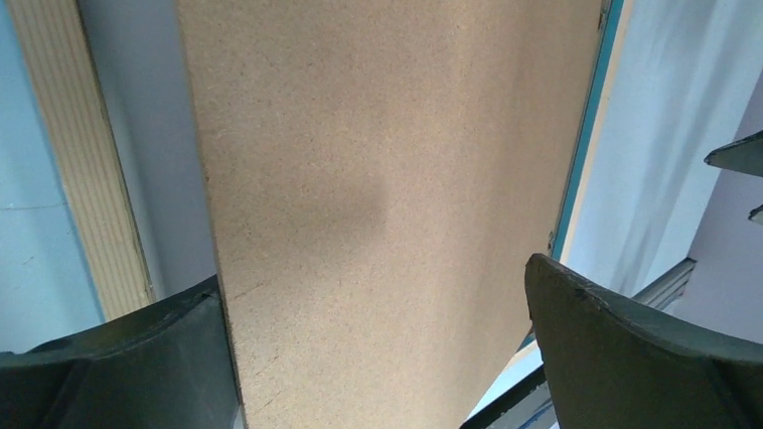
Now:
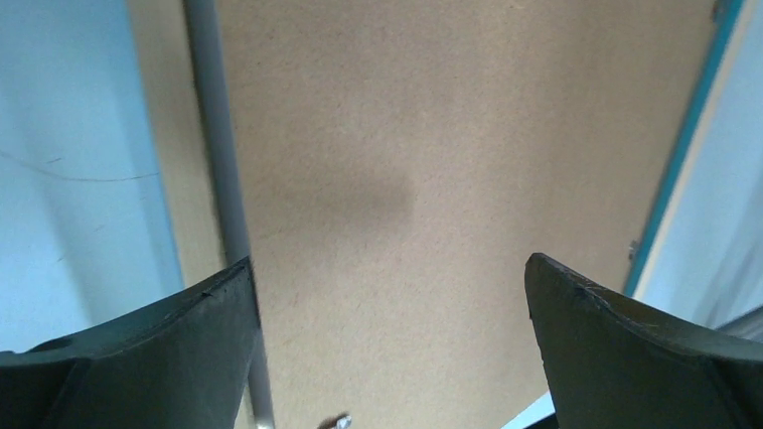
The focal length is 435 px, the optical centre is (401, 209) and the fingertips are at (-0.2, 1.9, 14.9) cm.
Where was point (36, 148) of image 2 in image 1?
out of view
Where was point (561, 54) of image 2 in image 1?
[496, 69]
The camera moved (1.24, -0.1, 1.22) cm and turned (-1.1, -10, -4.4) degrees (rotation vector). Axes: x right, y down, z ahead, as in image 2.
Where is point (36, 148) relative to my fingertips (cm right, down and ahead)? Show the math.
Match in image 1: out of view, so can't triangulate
Depth ≈ 14.2 cm
Right of the camera ≈ -12.1 cm
Down from the camera ≈ -2.0 cm
From the fingertips = (right, down, depth) - fingertips = (-12.1, -2.0, 14.2) - (-0.2, 1.9, 14.9) = (-11.9, -3.9, -0.7) cm
Would the fingertips close on that exact spot? no
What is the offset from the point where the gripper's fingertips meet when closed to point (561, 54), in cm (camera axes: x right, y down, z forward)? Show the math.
Match in image 1: (496, 69)
Lens distortion: too large to triangulate
Depth ≈ 22.3 cm
Right of the camera = (x - centre x) * depth / focal length = (561 - 401) * 22.3 / 435 = 8.2 cm
Down from the camera = (y - centre y) * depth / focal length = (54 - 209) * 22.3 / 435 = -7.9 cm
From the fingertips = (right, down, depth) - fingertips = (8.2, -7.9, 22.3) - (-0.2, 1.9, 14.9) = (8.4, -9.8, 7.4) cm
Would the fingertips close on that exact spot? no
